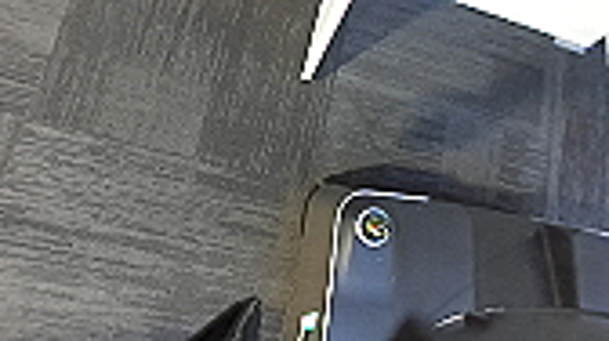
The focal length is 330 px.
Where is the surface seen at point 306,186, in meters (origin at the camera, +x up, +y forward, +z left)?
(-0.017, 0.755, -0.014)

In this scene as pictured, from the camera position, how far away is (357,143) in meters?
0.791

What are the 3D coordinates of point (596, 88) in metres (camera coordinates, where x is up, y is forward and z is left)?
(0.269, 0.956, -0.878)

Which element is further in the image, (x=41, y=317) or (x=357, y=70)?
(x=357, y=70)

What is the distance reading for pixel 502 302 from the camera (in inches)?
20.97

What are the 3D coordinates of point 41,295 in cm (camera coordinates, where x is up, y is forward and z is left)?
(-22.4, 62.1, 49.7)

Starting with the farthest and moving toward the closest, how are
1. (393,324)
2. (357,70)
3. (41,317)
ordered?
1. (357,70)
2. (41,317)
3. (393,324)

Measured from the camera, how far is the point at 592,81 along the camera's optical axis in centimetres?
95.6

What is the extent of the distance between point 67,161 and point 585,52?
1407 mm

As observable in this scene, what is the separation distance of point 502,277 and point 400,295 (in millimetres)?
213

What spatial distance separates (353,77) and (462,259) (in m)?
0.498

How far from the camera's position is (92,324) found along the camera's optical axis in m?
0.634

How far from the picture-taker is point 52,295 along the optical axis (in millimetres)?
625

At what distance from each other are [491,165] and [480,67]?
0.891 feet

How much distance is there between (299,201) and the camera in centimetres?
74.9

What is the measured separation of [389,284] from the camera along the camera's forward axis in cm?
47.2

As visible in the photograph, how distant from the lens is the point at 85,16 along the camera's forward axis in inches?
27.50

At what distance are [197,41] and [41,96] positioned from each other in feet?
1.110

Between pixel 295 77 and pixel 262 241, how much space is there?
391mm

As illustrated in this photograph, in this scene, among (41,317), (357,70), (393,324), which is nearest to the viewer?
(393,324)

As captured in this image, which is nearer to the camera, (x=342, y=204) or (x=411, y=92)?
(x=342, y=204)

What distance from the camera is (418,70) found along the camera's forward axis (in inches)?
33.36
